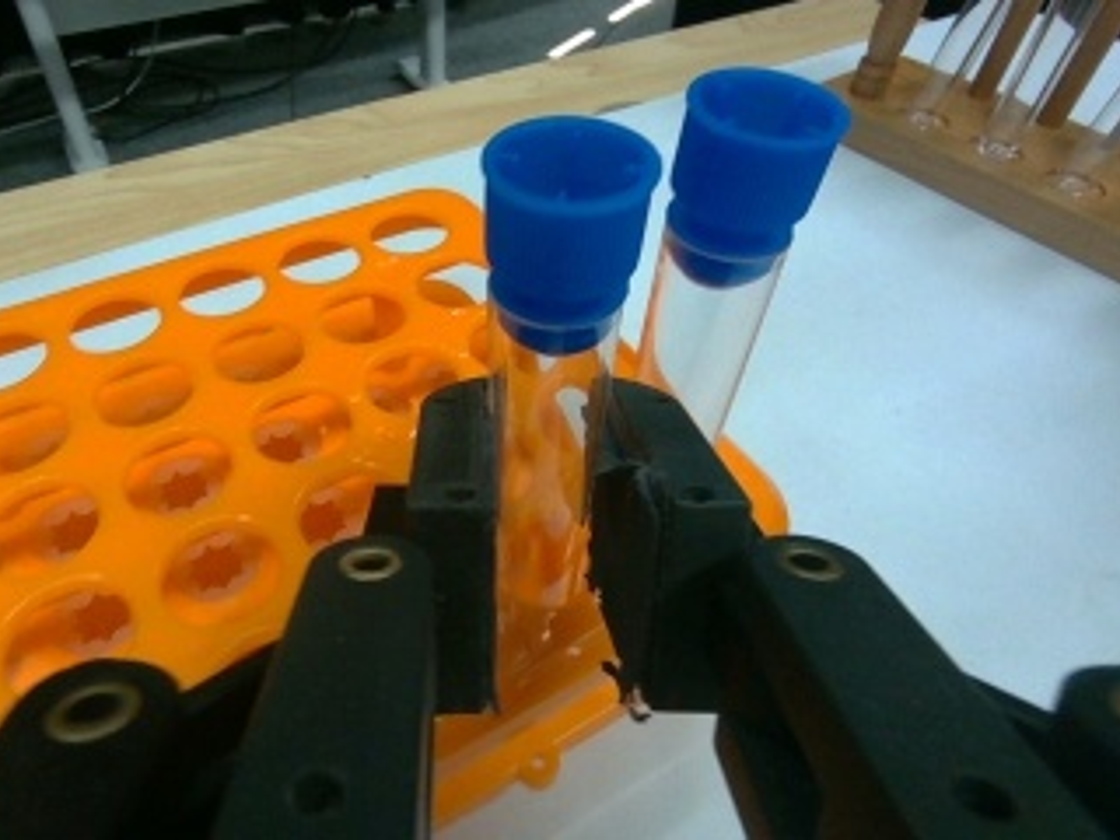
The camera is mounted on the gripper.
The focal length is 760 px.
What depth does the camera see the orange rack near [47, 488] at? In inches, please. 5.0 inches
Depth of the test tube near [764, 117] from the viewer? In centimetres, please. 7.8 centimetres
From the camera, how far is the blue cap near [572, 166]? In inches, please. 2.4 inches
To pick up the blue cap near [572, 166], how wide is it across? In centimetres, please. 1.2 centimetres
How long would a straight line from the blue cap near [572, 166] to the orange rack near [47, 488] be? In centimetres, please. 10.8 centimetres
